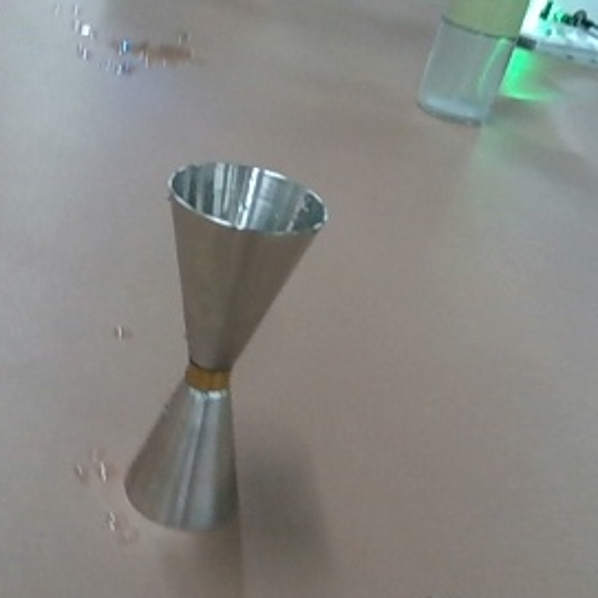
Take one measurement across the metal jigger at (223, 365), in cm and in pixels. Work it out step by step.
Physical size ≈ 12.3 cm
Opposite edges: (199, 528), (253, 166)
Apparent size = √((253 − 199)² + (528 − 166)²) = 366 px
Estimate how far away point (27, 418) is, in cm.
32.1
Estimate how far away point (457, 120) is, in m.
0.801
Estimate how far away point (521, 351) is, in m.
0.445
